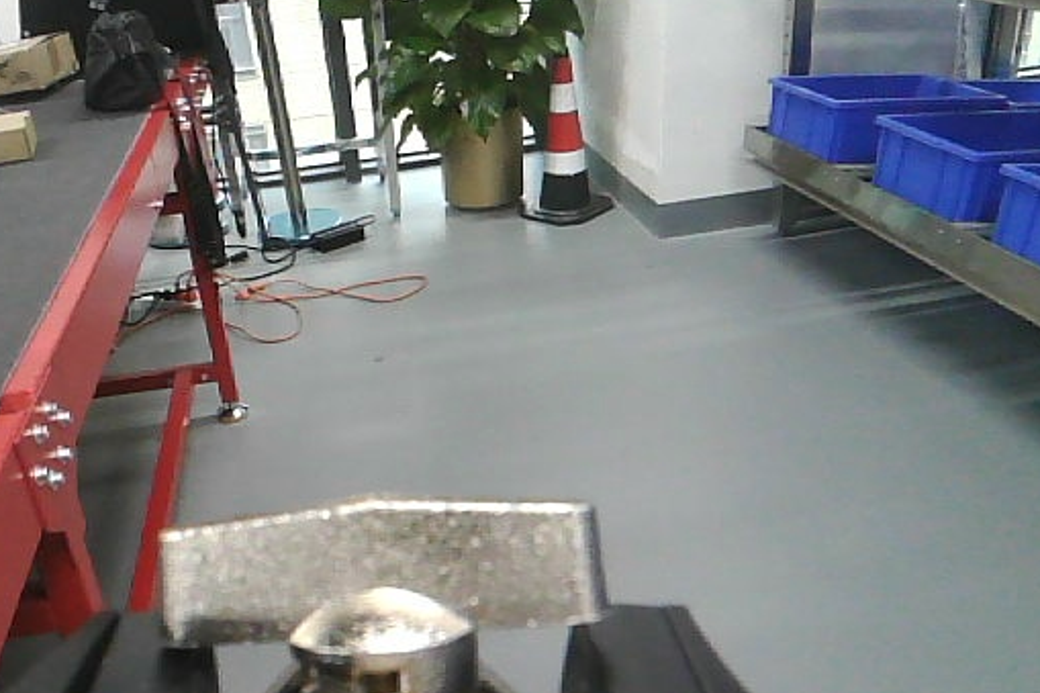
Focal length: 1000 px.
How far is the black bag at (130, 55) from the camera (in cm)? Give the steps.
Physical span ≈ 17.0 cm
Edges: (84, 50), (171, 61)
Span in pixels = √((171 - 84)² + (61 - 50)²) = 88 px
Depth = focal length × physical span / span in pixels = 1000 × 17.0 / 88 = 193.2 cm
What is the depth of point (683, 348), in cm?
244.6
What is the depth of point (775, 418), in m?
2.14
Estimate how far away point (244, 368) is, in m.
2.62
